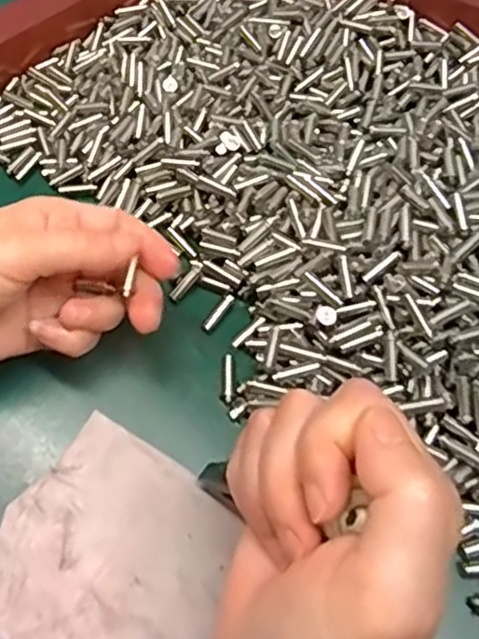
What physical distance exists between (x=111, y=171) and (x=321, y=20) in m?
0.17

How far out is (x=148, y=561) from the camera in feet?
0.96

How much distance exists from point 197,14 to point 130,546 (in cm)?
30.4

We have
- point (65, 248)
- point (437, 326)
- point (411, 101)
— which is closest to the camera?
point (65, 248)

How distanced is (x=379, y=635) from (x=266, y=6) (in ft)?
1.12

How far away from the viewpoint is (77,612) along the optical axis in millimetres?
283

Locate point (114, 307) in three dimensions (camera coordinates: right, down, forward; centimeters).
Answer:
(-5.4, -0.7, 28.9)

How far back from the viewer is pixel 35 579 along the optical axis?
0.28 metres

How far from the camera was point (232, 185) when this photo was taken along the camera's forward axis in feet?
1.11

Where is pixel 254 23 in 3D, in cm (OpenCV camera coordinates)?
(1.1, -17.9, 37.6)

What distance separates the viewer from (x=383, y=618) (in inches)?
7.35

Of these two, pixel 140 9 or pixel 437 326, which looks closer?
pixel 437 326

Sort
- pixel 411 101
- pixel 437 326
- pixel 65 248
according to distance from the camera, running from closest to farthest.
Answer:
pixel 65 248
pixel 437 326
pixel 411 101

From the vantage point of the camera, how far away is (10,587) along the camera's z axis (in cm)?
28.2

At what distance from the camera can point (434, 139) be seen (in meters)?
0.36

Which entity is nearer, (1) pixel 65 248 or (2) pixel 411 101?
(1) pixel 65 248

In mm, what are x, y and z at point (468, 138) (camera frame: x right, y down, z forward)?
(125, -101, 364)

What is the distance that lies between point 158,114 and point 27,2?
10.9 centimetres

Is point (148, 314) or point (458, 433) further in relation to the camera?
point (458, 433)

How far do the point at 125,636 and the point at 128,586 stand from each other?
0.050 feet

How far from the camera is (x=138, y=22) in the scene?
390 mm

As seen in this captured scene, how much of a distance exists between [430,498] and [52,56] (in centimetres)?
31.6

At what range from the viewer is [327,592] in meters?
0.20
